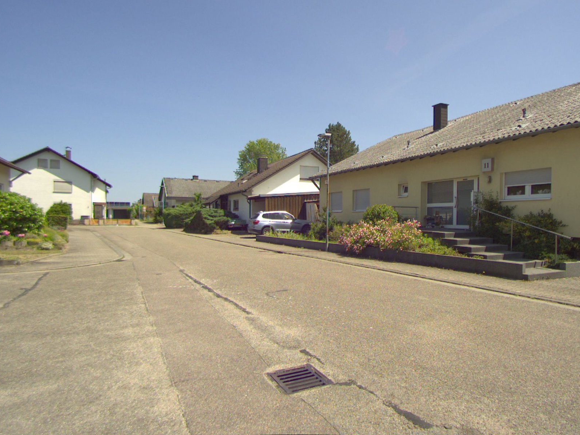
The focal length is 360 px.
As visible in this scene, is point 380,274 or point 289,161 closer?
point 380,274

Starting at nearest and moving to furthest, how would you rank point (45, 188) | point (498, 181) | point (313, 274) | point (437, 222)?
point (313, 274) < point (498, 181) < point (437, 222) < point (45, 188)

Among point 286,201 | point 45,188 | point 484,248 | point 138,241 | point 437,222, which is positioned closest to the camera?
point 484,248

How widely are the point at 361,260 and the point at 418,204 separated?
619 cm

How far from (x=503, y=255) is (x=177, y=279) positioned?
892 centimetres

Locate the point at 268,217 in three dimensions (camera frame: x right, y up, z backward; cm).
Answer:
(-137, 0, -2295)

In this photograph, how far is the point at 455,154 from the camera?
14243mm

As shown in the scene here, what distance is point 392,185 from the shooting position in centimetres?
1769

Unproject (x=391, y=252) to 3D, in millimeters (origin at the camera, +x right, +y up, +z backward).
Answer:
(3467, -1139, -12105)

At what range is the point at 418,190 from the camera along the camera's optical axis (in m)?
16.1

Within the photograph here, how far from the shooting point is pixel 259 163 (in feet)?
117

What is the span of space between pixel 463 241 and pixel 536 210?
2679 mm

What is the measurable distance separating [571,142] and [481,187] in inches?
125

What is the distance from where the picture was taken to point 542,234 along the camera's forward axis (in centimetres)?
1069

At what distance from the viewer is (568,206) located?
10545 millimetres

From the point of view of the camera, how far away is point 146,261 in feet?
35.8

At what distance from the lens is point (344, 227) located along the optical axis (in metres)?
16.2

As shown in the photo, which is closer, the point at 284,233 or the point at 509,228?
the point at 509,228

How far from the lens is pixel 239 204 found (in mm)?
32438

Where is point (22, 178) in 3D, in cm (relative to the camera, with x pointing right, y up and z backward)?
(-3319, 471, -4524)

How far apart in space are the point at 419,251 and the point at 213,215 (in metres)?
21.2

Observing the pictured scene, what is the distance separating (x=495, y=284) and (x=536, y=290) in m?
0.76
